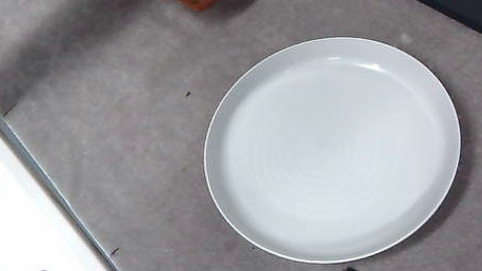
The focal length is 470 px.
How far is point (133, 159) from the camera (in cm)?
43.8
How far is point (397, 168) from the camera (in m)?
0.344
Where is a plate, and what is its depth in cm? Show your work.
Location: (332, 144)
Endpoints: (204, 150), (459, 150)
Apparent span = 459 - 204 = 255 px
Real span ~ 18.5 cm
Depth = focal length * real span / apparent span = 470 * 18.5 / 255 = 34.1 cm
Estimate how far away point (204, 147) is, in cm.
39.4
